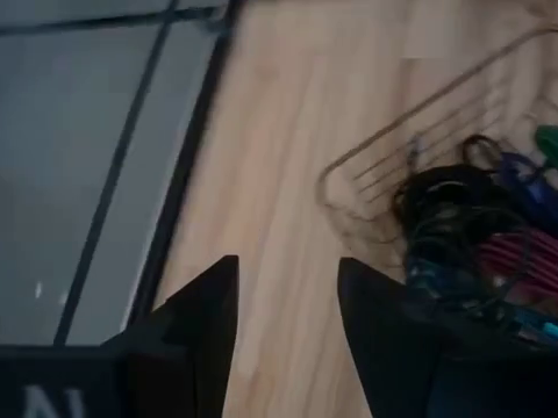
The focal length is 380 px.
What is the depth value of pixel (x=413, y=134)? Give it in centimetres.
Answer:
42.5 cm
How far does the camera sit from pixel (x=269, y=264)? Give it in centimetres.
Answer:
44.0 cm
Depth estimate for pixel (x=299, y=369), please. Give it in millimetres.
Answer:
397 mm
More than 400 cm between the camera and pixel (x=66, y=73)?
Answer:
no
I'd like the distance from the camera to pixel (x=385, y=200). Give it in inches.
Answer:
16.4 in
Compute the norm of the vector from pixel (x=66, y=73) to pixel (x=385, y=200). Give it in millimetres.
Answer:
2249 mm
